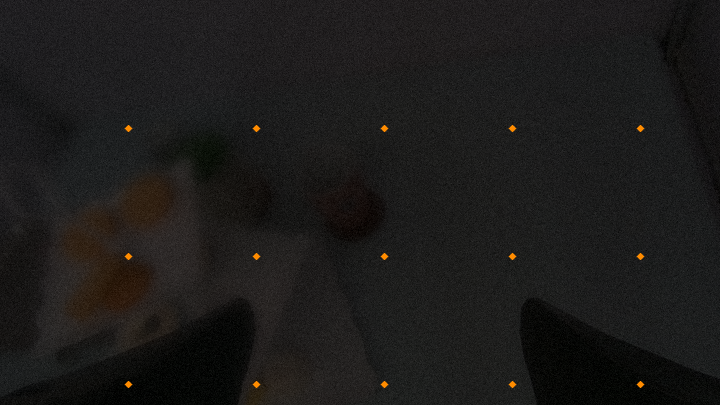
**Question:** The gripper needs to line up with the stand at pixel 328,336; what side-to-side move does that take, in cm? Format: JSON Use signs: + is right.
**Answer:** {"right_cm": -7.4}

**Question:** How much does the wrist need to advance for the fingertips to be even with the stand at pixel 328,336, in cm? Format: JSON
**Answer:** {"estimate_cm": 20.0}

